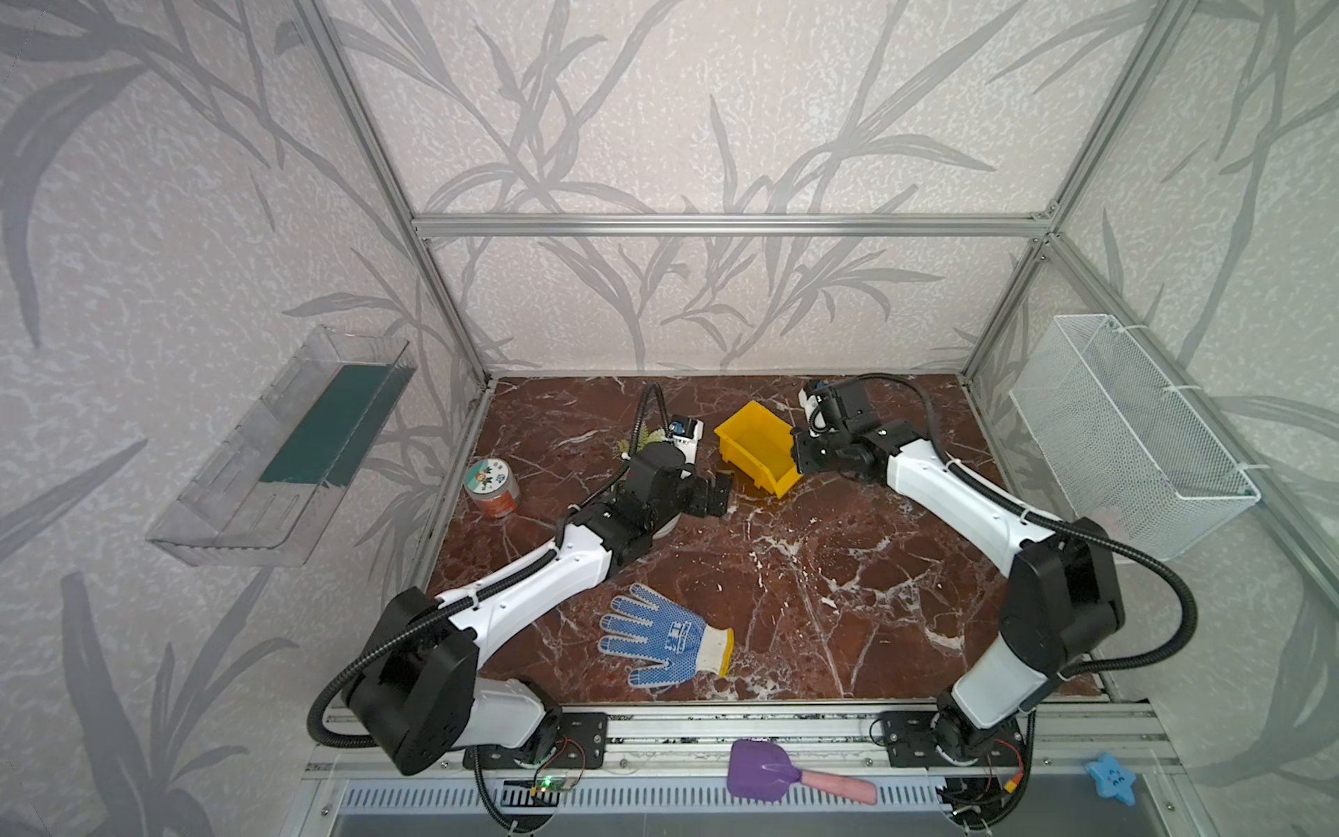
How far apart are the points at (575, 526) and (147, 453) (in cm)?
43.7
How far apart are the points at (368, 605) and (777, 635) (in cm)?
69.4
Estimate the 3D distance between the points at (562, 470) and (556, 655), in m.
0.366
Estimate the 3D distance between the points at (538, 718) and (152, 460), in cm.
50.1
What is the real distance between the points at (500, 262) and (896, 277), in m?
0.821
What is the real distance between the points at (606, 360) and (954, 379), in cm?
84.6
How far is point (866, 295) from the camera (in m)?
1.122
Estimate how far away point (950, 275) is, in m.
1.085
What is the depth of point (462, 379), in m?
1.211
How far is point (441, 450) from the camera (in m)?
1.112
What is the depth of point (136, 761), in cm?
52.5
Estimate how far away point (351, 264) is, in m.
0.836
